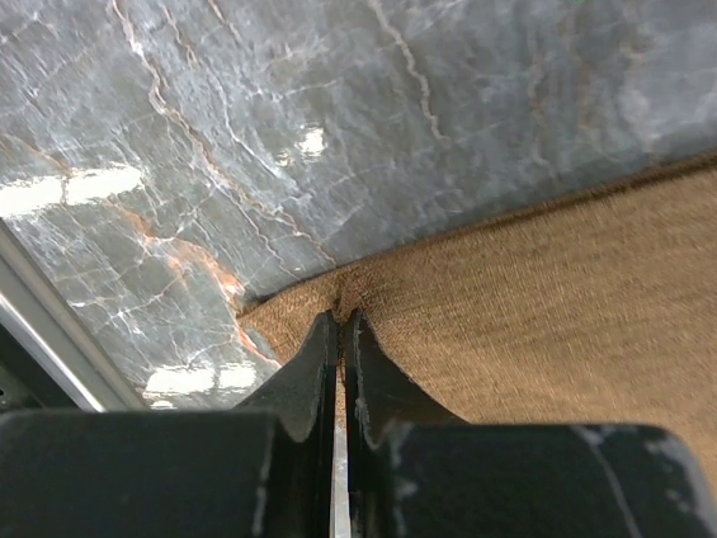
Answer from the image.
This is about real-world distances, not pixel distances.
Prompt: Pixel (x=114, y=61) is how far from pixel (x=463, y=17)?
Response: 7.9 cm

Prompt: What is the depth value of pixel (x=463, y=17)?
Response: 10.0 cm

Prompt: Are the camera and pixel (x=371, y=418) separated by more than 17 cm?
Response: no

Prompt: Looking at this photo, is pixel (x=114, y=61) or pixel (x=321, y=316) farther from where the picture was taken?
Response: pixel (x=321, y=316)

